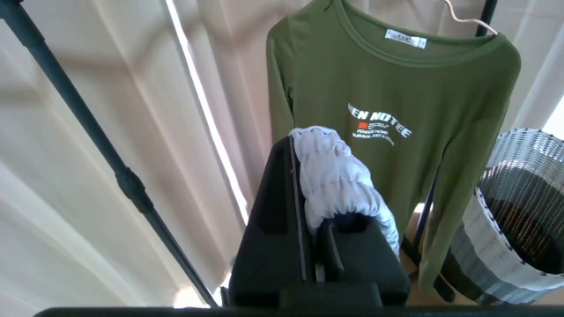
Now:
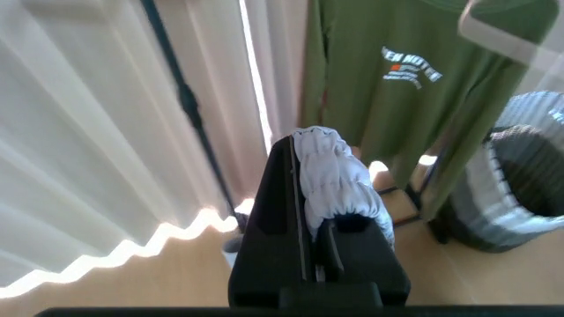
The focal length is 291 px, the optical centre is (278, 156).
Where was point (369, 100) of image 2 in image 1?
hidden
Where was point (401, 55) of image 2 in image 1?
[367, 113]
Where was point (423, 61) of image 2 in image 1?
[390, 117]
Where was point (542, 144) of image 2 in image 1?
[534, 180]
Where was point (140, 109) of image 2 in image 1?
[94, 192]
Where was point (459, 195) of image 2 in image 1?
[459, 246]
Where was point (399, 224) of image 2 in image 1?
hidden
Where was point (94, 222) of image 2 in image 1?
out of view
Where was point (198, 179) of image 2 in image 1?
[171, 256]
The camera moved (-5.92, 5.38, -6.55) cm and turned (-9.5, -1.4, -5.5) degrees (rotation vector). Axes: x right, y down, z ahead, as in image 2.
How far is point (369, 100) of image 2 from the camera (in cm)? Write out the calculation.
Same point in image 1: hidden, so can't triangulate
Estimated depth ≈ 75.1 cm
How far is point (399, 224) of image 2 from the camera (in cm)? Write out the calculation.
Same point in image 1: hidden, so can't triangulate
Estimated depth ≈ 117.5 cm
